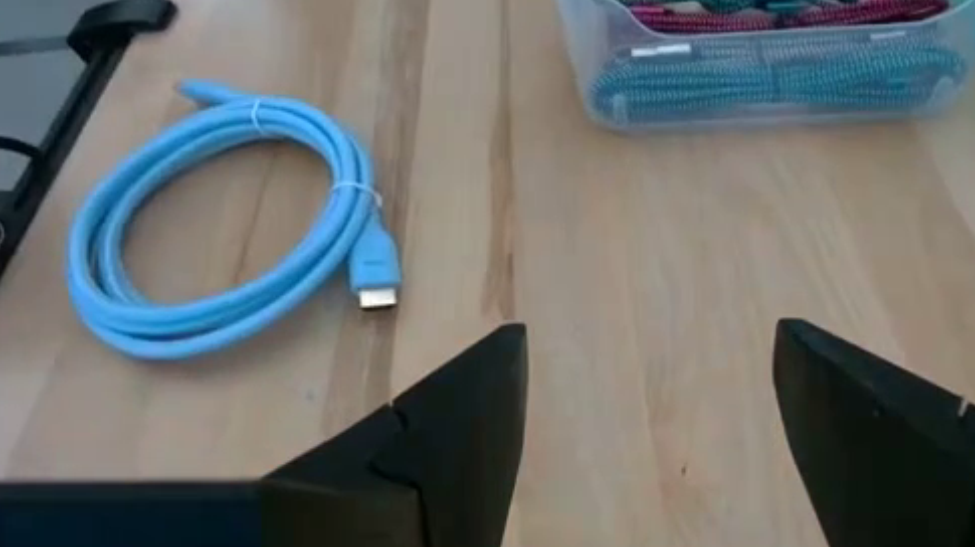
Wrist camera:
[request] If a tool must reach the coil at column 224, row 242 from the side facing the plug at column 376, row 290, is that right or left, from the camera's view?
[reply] Right.
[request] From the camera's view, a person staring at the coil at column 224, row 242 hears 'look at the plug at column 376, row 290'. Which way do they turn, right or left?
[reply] Right.
